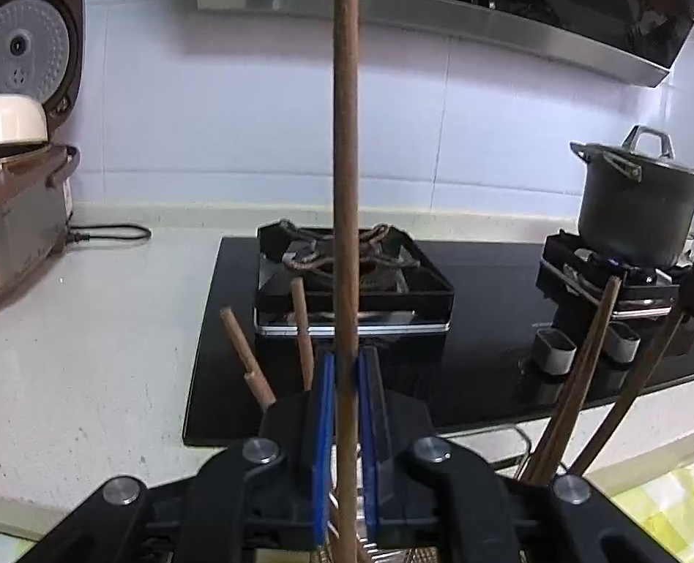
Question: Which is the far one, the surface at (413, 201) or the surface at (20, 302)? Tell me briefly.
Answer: The surface at (413, 201) is further.

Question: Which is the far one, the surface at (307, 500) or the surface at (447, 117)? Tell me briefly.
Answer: The surface at (447, 117) is further.

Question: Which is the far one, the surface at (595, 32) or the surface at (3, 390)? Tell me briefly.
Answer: The surface at (595, 32) is further.

